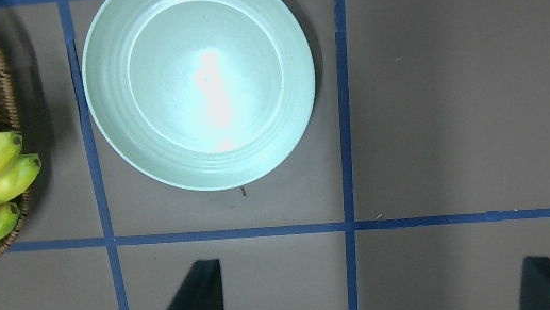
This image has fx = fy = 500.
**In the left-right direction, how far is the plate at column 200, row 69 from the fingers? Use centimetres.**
13.8 centimetres to the left

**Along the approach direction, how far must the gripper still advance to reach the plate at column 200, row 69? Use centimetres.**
29.6 centimetres

